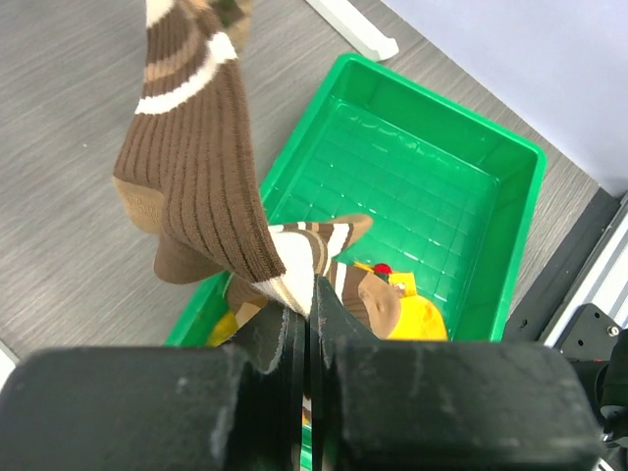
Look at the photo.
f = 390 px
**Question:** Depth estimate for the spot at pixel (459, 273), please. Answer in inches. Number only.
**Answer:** 16.1

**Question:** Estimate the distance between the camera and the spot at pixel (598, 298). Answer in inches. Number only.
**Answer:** 16.8

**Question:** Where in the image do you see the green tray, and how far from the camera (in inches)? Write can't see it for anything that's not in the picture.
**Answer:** (412, 147), 17.8 in

